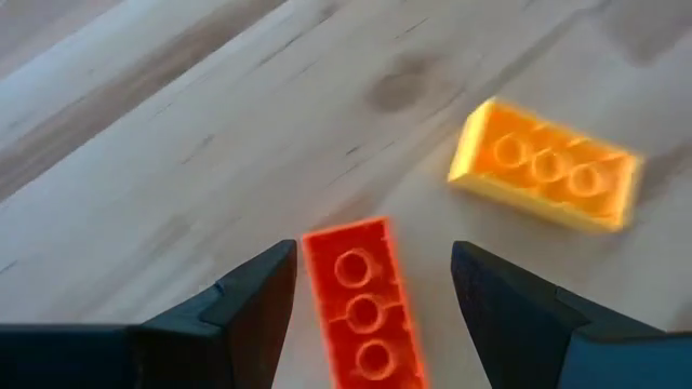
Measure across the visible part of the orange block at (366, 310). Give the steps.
Actual size ≈ 3.0 cm
Edge pixels: (321, 321), (405, 301)
Apparent size = √((405 − 321)² + (321 − 301)²) = 86 px
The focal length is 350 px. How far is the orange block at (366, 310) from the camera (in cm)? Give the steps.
Depth = focal length × actual size / apparent size = 350 × 3.0 / 86 = 12.2 cm
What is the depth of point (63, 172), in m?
0.14
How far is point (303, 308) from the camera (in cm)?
14.3
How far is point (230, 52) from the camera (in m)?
0.15
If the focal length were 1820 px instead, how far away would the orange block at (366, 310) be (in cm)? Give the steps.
Depth = focal length × actual size / apparent size = 1820 × 3.0 / 86 = 63.5 cm
